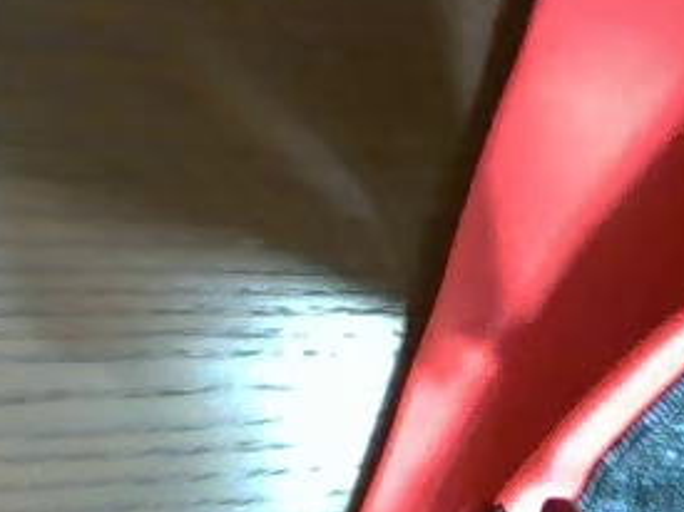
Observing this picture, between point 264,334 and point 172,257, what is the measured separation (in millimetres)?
16

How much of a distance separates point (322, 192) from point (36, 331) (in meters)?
0.039

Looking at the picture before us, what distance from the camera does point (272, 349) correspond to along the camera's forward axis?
0.111m

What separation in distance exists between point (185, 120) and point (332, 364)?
0.124 feet

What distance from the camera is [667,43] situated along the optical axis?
8.9 cm

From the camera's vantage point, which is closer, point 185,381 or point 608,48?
point 608,48

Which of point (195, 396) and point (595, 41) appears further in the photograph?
point (195, 396)

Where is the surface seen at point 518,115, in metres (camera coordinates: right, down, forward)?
(0.021, -0.017, 0.094)

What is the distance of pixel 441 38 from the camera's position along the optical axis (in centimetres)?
9.5

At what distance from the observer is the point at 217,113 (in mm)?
97

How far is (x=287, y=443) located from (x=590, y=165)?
0.190 ft

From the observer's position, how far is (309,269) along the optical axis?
107 millimetres

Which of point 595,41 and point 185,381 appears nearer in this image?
point 595,41

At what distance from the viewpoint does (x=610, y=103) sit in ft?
0.302

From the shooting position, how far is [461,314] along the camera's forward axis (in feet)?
0.341

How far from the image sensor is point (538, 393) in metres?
0.104

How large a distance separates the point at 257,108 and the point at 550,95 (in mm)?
34

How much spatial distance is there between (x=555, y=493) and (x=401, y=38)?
0.057 meters

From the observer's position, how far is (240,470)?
0.119 meters

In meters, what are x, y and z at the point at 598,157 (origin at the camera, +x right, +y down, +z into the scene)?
(0.031, -0.012, 0.095)

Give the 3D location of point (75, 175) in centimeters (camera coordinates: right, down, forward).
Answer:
(-2.9, -0.9, 10.0)
